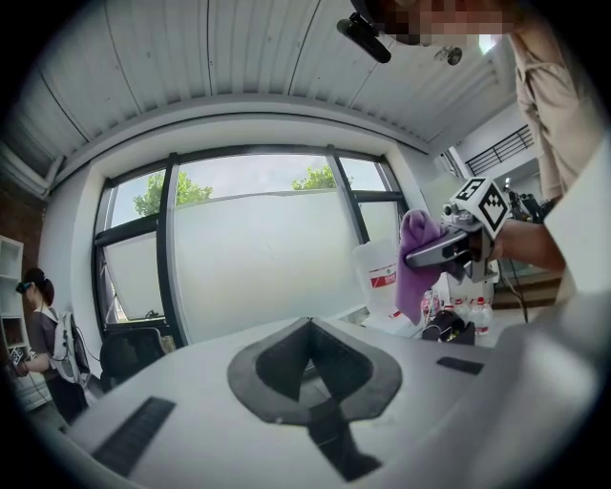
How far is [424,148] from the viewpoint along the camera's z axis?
186.9 centimetres

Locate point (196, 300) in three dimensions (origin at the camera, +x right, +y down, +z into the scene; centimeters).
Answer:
(-84.6, 44.8, 92.1)

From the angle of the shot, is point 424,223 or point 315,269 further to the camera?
point 315,269

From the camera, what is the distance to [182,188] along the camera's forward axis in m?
1.076

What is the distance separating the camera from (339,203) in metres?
1.456

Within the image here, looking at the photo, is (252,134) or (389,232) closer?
(252,134)

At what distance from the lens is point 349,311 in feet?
4.031

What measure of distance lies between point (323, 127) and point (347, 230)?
3.700 ft

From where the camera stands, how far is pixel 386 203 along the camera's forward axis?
5.550 ft

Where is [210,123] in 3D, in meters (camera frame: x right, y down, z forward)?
(-0.812, -1.029, 0.889)

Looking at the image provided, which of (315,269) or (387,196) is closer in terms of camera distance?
(315,269)

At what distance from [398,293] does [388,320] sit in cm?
72.8

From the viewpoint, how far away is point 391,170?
178.0 centimetres

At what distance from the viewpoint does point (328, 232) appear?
1345mm

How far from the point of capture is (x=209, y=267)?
100.5 cm

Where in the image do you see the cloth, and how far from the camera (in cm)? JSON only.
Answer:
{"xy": [412, 287], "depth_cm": 19.3}

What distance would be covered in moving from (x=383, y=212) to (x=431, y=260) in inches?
67.79

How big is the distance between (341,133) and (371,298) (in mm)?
1695
